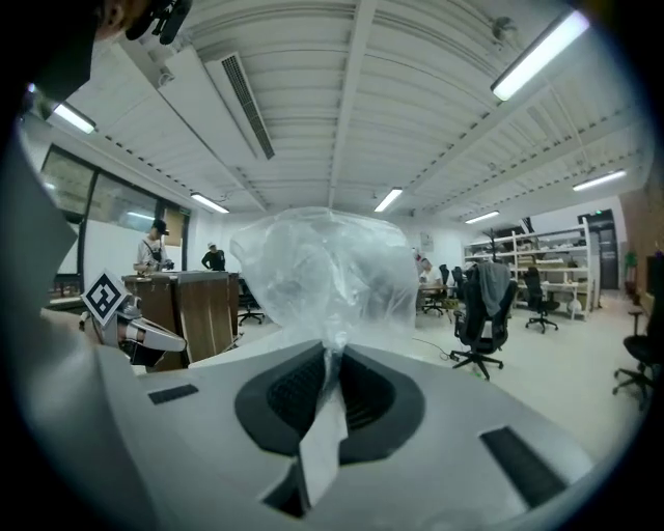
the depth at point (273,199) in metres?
3.71 m
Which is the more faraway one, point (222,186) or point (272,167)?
point (222,186)
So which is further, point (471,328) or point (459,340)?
point (459,340)
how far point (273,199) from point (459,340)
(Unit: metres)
4.80 m
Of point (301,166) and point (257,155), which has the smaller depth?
point (257,155)
